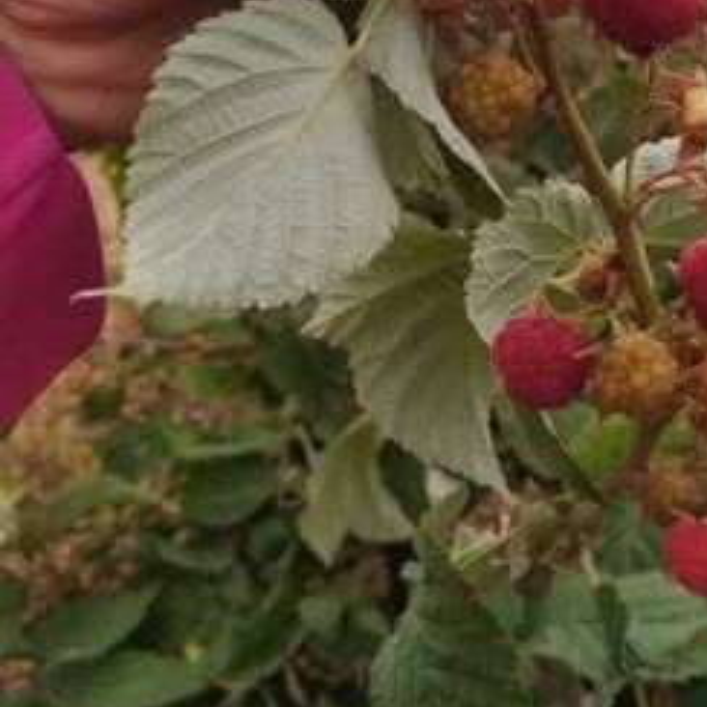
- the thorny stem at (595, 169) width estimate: 0.3 centimetres
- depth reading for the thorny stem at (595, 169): 41.4 centimetres
